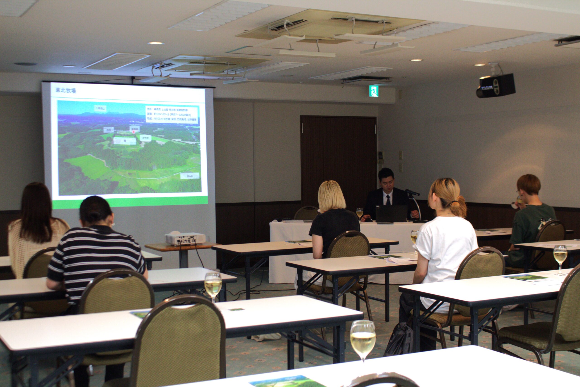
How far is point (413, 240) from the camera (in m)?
4.480
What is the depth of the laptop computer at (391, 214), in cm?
719.9
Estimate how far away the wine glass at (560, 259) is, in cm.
347.1
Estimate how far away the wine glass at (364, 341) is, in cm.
162.0
